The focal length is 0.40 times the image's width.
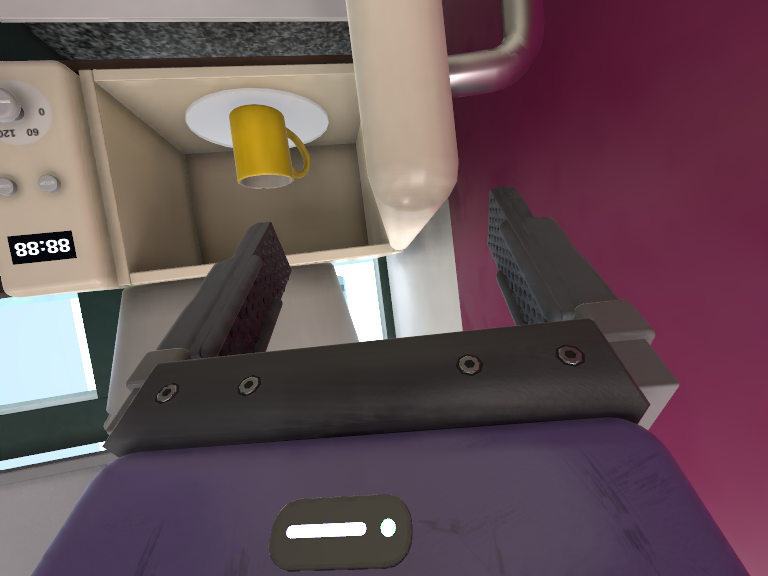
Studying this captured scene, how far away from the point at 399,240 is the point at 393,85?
14.7cm

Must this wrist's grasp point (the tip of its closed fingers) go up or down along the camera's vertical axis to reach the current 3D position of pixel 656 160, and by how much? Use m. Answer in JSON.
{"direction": "up", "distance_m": 0.025}

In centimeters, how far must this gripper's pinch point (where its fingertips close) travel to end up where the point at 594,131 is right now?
11.2

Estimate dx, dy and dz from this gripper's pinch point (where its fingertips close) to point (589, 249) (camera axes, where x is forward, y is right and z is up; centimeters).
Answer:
(1.8, 10.6, -0.6)

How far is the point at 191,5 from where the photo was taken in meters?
0.385

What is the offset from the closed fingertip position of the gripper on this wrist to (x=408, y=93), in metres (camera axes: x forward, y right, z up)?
(-0.070, 0.007, 0.023)

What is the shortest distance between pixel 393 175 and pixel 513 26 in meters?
0.065

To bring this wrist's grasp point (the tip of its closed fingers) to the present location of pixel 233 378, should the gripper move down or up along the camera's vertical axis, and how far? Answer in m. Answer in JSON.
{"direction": "down", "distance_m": 0.044}

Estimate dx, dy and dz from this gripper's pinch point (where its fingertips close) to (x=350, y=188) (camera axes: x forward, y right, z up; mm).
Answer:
(518, -67, 176)

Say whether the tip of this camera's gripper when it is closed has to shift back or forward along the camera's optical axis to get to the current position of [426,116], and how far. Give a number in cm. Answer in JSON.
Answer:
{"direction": "back", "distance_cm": 6.9}

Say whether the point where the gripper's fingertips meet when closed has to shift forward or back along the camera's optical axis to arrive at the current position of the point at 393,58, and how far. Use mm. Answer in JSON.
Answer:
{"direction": "back", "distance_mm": 70}

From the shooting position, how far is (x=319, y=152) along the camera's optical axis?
65.5cm

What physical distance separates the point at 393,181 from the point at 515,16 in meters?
0.068

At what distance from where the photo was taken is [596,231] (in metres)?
0.163

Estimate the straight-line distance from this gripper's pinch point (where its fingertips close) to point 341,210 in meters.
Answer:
0.540

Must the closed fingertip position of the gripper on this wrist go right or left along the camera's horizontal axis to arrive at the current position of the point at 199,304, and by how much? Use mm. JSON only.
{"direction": "left", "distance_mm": 58}

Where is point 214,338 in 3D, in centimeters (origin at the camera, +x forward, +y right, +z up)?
(9.5, -4.9, -1.4)

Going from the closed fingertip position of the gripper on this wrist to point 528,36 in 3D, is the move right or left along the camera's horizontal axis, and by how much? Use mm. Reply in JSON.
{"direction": "right", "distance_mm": 44}

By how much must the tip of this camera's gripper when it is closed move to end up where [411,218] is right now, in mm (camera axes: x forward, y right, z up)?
(-43, 10, -2)

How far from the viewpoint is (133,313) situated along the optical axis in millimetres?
431
